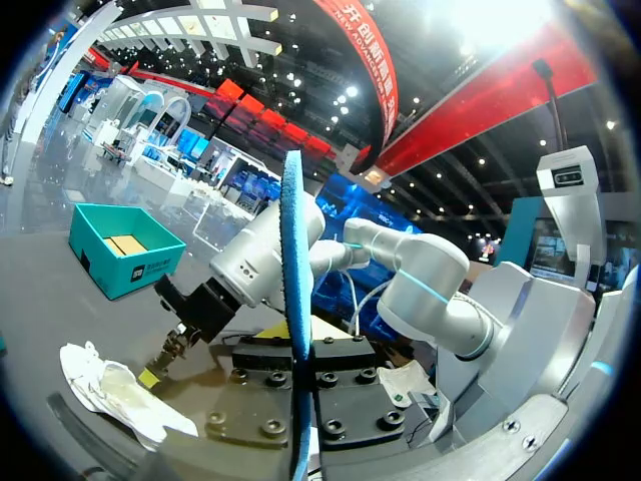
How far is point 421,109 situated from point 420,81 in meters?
0.874

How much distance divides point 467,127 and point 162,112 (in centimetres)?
708.6

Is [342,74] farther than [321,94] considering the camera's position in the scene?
No

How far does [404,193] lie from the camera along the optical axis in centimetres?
765.9

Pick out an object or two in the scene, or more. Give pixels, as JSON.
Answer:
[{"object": "insole", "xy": [294, 261]}]

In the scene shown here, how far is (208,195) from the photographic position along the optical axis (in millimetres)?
5740

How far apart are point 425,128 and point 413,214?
14.313 ft

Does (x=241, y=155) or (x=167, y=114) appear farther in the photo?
(x=241, y=155)

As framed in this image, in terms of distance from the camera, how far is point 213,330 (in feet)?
0.797

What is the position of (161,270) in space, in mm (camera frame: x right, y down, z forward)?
(-522, 105, 592)

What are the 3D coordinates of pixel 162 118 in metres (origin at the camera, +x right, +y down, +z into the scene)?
(-4.023, -3.235, 3.908)

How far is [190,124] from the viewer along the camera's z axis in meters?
5.793

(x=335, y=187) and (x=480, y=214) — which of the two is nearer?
(x=335, y=187)

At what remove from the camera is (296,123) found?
6.793m

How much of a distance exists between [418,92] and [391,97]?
69.2 cm

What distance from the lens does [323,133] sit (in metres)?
6.896

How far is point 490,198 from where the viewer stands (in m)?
5.016

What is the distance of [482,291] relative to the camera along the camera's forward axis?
1.427ft
